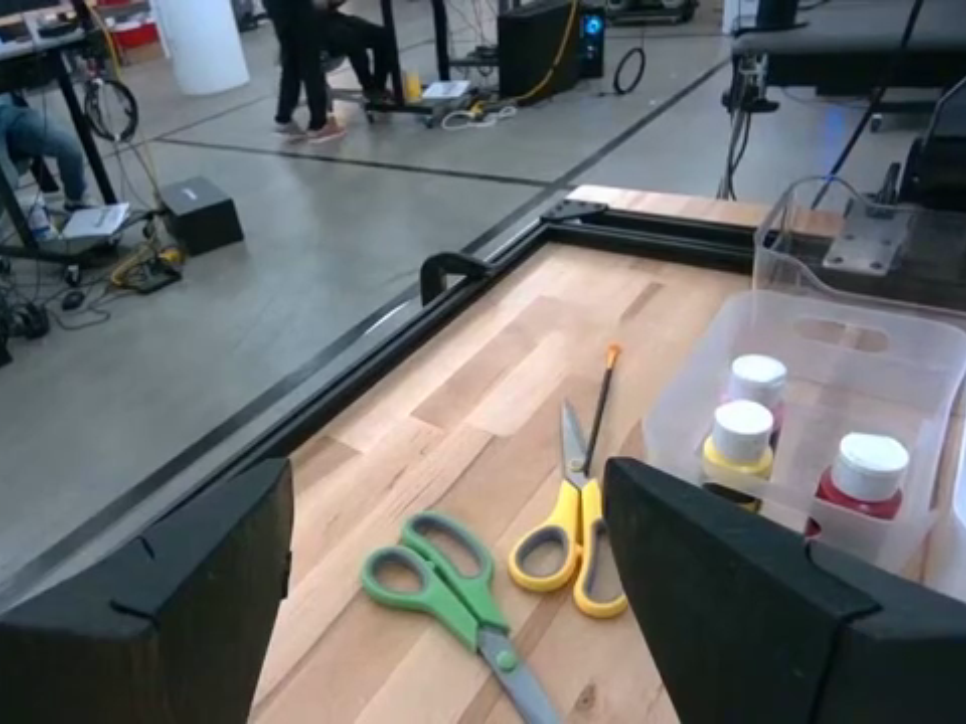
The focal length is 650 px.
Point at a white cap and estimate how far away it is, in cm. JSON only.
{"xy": [872, 463], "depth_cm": 29.7}
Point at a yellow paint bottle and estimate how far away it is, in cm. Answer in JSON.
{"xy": [737, 459], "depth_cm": 33.8}
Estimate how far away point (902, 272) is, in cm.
56.4
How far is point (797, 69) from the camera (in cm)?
85.2
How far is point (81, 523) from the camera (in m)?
1.791
